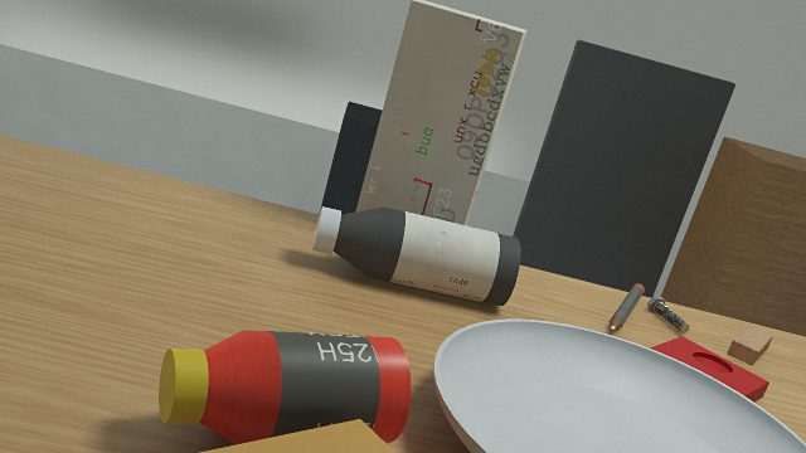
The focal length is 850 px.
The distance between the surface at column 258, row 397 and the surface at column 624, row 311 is 0.359 meters.
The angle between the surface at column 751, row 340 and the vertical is 89°.
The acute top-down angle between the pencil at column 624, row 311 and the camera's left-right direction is 65°.
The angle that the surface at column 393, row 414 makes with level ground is 84°.
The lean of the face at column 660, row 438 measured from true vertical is 90°.
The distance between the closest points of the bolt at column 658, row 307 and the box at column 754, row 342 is 0.030 meters.
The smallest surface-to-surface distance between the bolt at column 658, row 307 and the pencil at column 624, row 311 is 0.007 meters.
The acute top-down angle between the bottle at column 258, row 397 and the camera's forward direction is 62°.
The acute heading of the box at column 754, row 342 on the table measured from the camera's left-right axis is 55°.
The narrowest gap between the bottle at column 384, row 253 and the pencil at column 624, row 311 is 0.080 meters.
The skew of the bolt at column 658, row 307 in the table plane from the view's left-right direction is 73°.
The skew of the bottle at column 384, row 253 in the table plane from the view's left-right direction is 4°.
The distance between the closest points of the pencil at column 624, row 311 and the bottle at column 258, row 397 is 0.246 meters.
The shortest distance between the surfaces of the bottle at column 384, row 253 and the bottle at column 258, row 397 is 0.149 meters.
